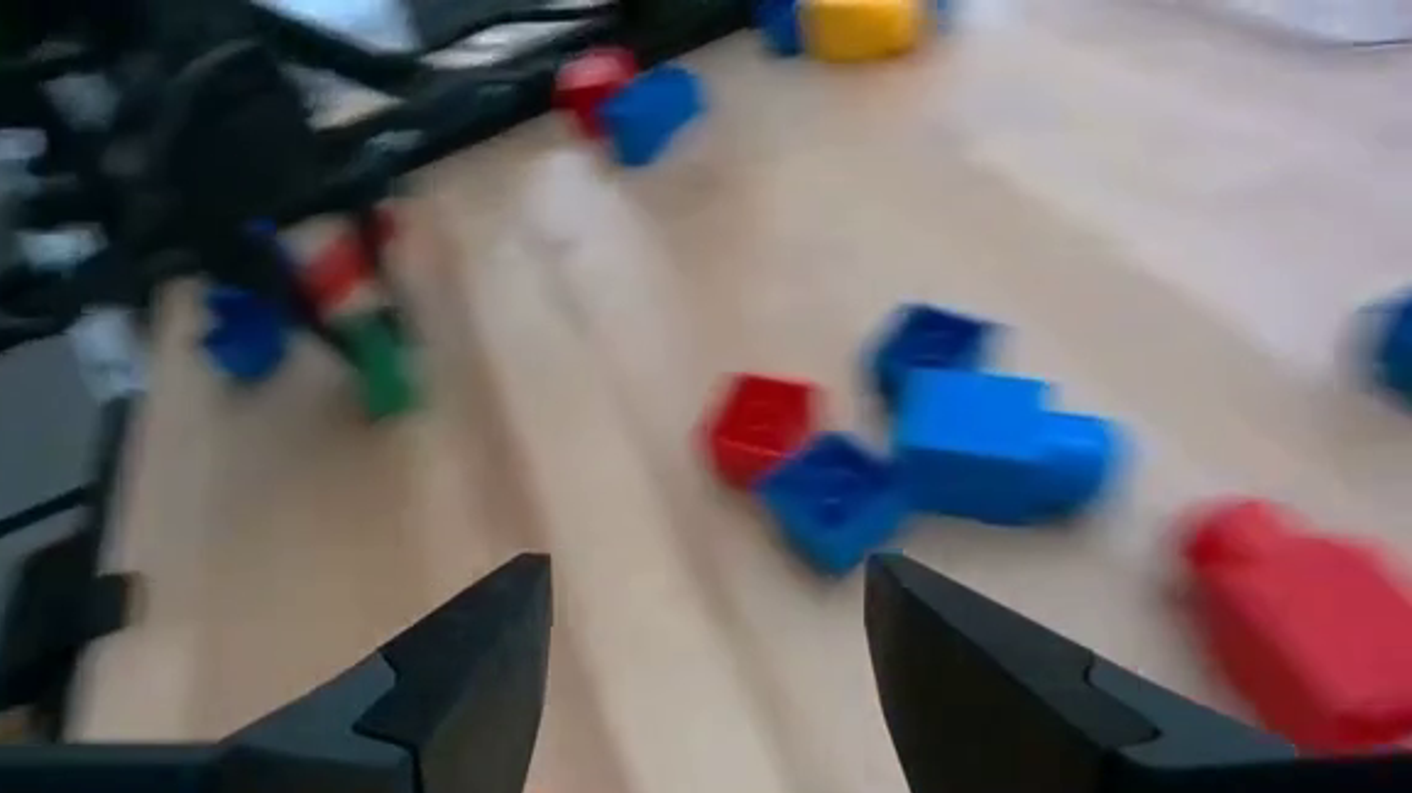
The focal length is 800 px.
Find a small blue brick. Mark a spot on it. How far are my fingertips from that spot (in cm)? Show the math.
Where the fingertips would meet: at (711, 579), depth ≈ 10.9 cm
Small blue brick: at (936, 338), depth ≈ 26.5 cm
Forward = object depth − fingertip depth = 26.5 − 10.9 = 15.6 cm
Right of the fingertips ≈ 9.0 cm
Down from the fingertips ≈ -5.4 cm
Total distance = √(forward² + right² + down²) = √(15.6² + 9.0² + (-5.4)²) = 18.8 cm
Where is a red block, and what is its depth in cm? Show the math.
Pixel: (762, 424)
Edges: (715, 465), (798, 382)
Apparent size = √((798 − 715)² + (465 − 382)²) = 117 px
Real size ≈ 4.0 cm
Distance from the camera = focal length × real size / apparent size = 800 × 4.0 / 117 = 27.4 cm
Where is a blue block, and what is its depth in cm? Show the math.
Pixel: (833, 493)
Edges: (788, 537), (887, 461)
Apparent size = √((887 − 788)² + (537 − 461)²) = 125 px
Real size ≈ 3.7 cm
Distance from the camera = focal length × real size / apparent size = 800 × 3.7 / 125 = 23.7 cm
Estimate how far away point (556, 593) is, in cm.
26.5
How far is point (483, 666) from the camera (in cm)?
7.3
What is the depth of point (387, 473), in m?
0.328
